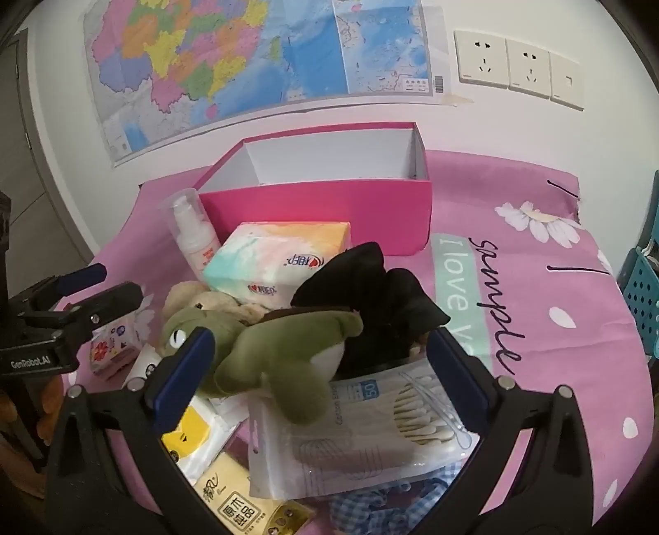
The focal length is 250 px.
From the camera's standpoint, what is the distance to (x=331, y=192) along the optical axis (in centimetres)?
23.0

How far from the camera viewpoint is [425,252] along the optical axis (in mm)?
265

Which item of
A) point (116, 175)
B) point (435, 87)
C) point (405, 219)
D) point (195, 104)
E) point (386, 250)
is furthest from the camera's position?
point (116, 175)

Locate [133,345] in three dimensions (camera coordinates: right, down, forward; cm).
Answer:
(-19.7, 9.3, 20.3)

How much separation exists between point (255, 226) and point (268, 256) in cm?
6.0

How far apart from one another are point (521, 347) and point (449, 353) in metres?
0.144

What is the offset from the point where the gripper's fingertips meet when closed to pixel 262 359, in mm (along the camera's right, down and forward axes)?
(-30, 13, -13)

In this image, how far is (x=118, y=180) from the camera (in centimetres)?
64.8

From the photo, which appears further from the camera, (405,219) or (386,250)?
(386,250)

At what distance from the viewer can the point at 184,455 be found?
126mm

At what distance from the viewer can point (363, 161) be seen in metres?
0.374

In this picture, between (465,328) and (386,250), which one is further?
(386,250)

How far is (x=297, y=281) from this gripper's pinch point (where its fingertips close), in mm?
73

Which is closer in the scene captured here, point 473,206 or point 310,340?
point 310,340

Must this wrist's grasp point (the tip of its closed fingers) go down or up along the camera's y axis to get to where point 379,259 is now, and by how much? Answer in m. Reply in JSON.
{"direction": "up", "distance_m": 0.035}

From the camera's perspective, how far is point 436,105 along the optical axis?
31.0 centimetres

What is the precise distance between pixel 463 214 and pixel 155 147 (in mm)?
700

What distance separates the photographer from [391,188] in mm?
211

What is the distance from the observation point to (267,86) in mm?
361

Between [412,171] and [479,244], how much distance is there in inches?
6.44

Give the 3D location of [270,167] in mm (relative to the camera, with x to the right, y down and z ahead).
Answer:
(-87, -160, 423)

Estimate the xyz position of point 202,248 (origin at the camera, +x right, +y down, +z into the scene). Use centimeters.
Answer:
(-12.1, -1.0, 24.3)

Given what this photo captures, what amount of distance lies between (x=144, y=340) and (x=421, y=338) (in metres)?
0.289

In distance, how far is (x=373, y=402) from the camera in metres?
0.137

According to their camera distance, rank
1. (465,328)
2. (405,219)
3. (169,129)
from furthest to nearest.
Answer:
(169,129) > (405,219) > (465,328)

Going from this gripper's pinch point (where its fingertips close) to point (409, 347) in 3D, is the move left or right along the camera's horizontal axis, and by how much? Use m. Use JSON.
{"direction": "right", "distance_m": 0.063}

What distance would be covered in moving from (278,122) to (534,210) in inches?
19.37
